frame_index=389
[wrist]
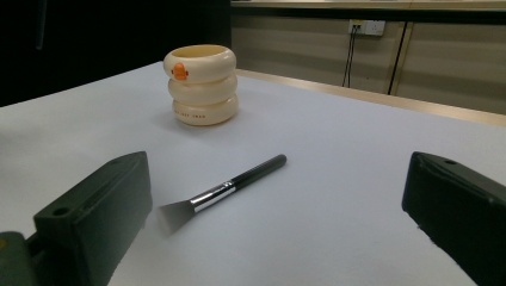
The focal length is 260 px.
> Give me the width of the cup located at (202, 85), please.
3.8 inches
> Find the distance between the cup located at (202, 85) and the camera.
13.6 inches
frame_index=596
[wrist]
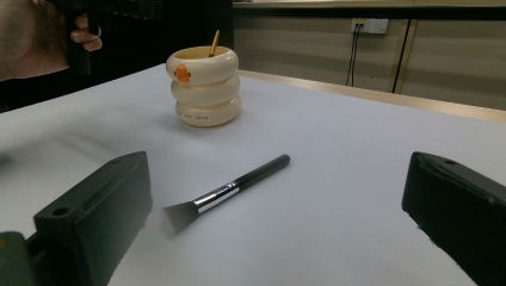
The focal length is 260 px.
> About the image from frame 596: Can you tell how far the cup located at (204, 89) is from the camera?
13.7 inches
